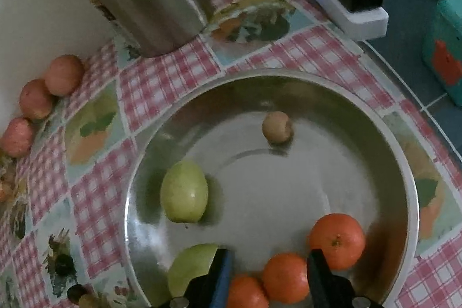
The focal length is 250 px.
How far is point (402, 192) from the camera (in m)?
0.15
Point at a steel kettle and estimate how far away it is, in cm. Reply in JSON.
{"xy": [139, 0], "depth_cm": 18.6}
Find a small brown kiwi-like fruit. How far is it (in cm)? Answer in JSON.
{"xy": [276, 128], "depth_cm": 19.5}
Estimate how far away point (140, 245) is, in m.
0.20
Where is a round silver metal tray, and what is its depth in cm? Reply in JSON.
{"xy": [342, 162], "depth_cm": 19.4}
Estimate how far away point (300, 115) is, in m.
0.20
